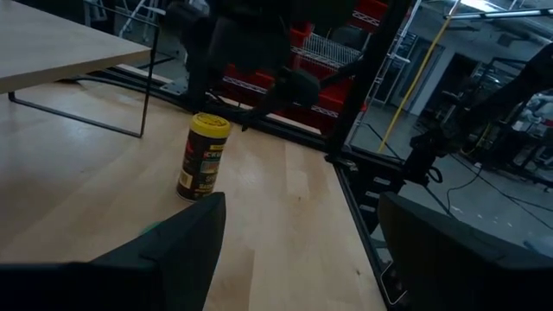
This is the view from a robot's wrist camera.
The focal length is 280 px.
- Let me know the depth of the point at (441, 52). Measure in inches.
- 167 inches
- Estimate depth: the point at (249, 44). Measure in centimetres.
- 25 centimetres
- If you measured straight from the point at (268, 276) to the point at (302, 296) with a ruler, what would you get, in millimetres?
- 43 millimetres
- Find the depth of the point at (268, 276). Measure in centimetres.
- 31 centimetres
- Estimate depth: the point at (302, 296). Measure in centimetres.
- 30 centimetres
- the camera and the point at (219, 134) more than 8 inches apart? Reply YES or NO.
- YES
